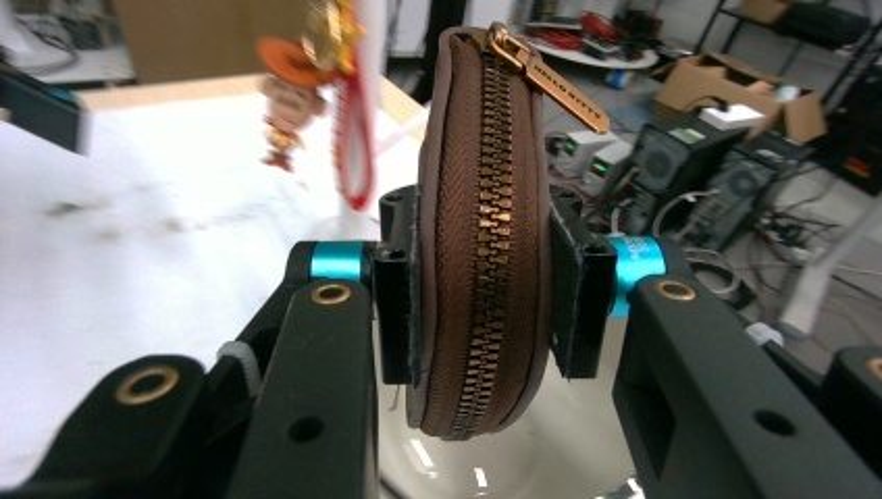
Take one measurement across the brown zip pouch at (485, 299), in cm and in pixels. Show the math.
Real size ≈ 9.5 cm
Endpoints: (463, 436), (528, 51)
Size in the image = √((528 − 463)² + (436 − 51)²) = 390 px
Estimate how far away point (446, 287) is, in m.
0.10
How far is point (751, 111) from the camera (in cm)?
142.5
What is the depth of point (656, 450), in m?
0.07
